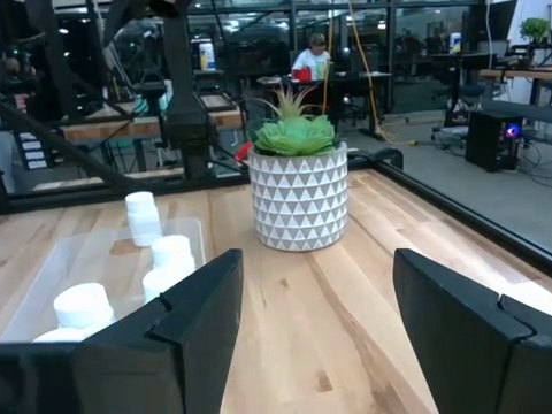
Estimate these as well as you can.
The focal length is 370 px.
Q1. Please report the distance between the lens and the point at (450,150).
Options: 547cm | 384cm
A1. 384cm

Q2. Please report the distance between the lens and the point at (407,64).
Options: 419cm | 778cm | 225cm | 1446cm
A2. 419cm

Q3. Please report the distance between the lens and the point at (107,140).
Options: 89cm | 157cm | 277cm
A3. 157cm

